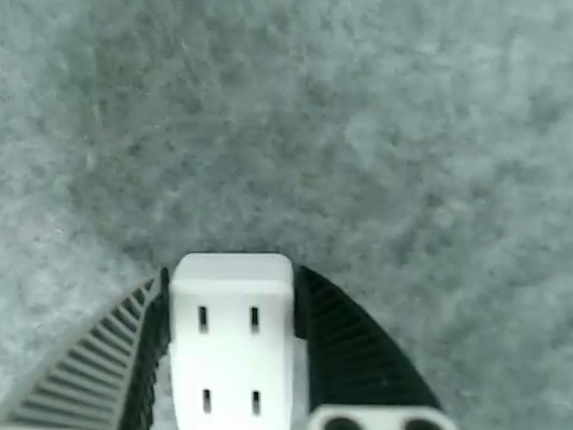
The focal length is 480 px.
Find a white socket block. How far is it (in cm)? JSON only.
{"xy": [229, 298], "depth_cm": 11.2}
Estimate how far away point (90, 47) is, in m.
0.12
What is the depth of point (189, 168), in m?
0.12
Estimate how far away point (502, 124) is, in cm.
11.3
